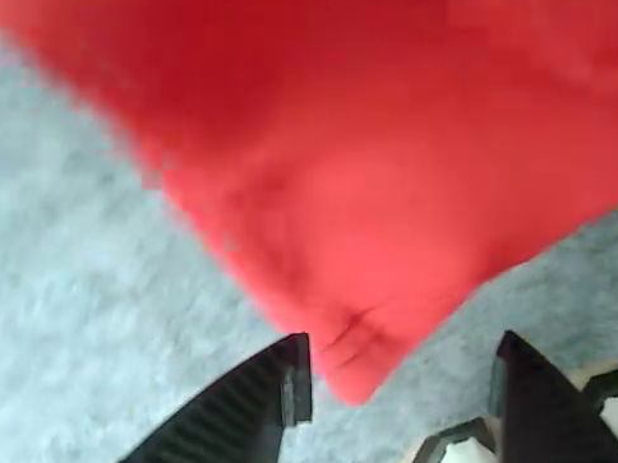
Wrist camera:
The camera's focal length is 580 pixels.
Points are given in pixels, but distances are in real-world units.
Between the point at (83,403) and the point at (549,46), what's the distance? About 14.9 cm, straight-line.
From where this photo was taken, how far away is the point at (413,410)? About 17.3 cm.
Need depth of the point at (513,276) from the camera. Approximately 15.6 cm.
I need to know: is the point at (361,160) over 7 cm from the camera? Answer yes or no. Yes.
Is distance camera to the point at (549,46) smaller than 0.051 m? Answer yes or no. No.
